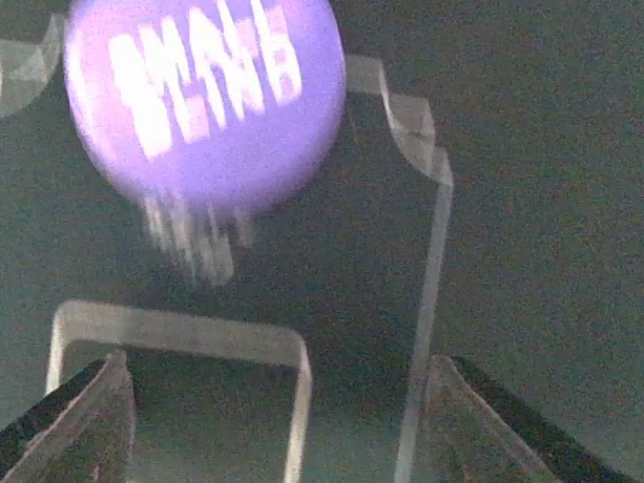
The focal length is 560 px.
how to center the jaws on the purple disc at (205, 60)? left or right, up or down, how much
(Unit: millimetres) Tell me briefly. Just 13 mm left and 50 mm up.
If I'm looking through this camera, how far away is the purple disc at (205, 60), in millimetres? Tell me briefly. It's 94 mm away.
